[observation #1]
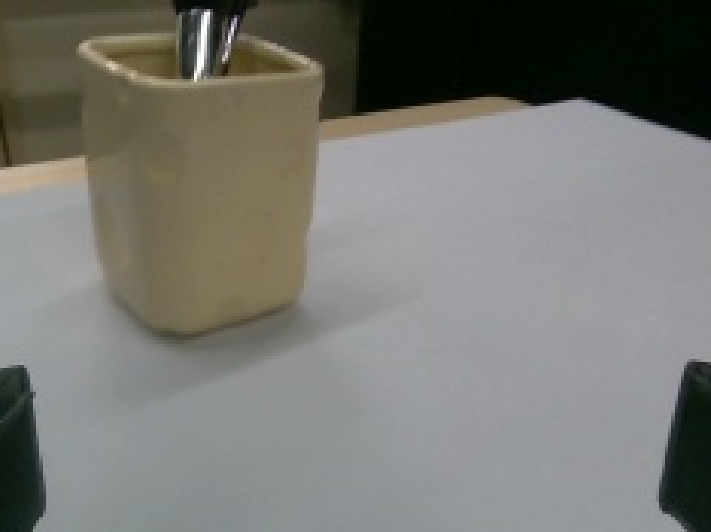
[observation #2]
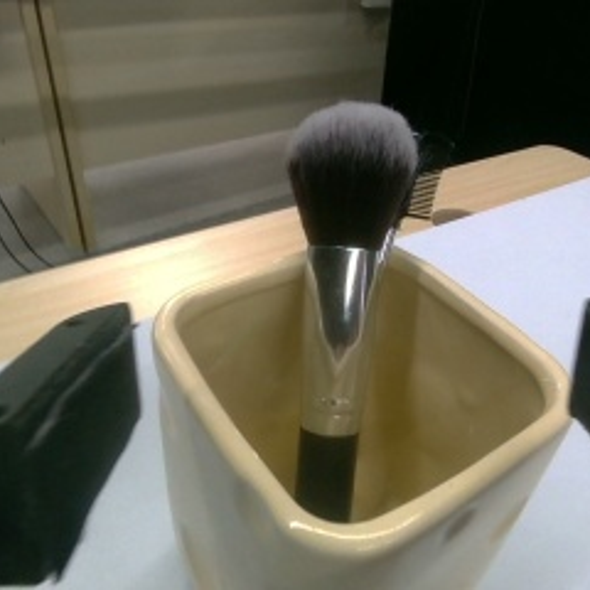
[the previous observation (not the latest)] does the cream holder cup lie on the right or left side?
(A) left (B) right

(A) left

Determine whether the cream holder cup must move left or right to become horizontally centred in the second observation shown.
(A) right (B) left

(B) left

